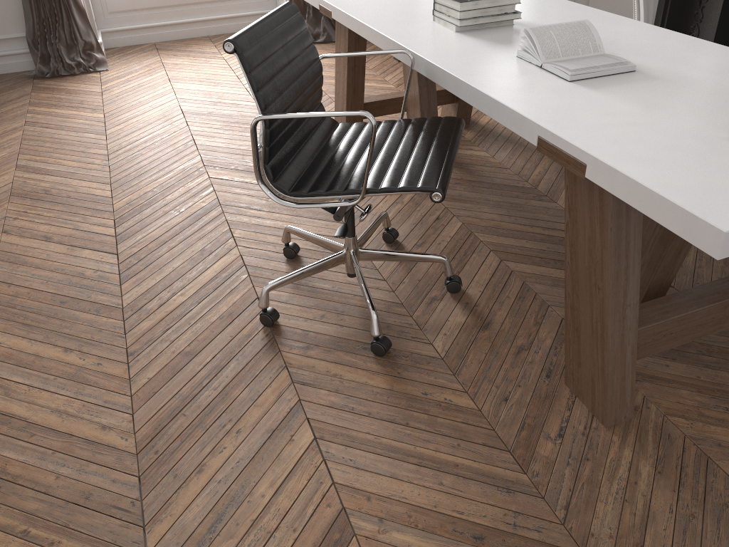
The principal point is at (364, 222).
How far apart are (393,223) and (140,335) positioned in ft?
3.50

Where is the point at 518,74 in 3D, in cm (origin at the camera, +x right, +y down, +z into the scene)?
(45, -43, 182)

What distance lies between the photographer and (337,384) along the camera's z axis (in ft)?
5.96

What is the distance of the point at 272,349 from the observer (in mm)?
1956

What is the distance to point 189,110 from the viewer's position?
3.81 m

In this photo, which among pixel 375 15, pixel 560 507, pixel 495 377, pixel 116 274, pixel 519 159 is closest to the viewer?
pixel 560 507

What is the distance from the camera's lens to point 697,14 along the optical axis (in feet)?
10.9

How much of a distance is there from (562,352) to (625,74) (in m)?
0.83

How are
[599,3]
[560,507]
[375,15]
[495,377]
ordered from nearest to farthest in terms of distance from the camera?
[560,507] < [495,377] < [375,15] < [599,3]

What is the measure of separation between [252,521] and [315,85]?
4.19 feet

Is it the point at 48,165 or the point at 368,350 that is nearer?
the point at 368,350

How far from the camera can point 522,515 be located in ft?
4.74

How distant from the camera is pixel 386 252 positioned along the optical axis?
6.96 ft

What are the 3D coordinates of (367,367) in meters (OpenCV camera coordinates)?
(0.01, 0.43, 1.87)

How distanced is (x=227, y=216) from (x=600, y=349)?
164cm

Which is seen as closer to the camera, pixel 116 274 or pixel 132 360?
pixel 132 360

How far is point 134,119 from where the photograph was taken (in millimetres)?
3711

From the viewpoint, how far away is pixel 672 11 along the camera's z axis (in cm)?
335

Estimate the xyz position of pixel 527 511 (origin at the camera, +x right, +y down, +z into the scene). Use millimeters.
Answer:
(377, 666, 1454)

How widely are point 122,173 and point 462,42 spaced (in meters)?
1.83

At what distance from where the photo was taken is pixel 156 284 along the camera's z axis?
2270 mm

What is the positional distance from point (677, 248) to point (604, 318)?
375 millimetres

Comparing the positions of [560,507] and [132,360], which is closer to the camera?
[560,507]
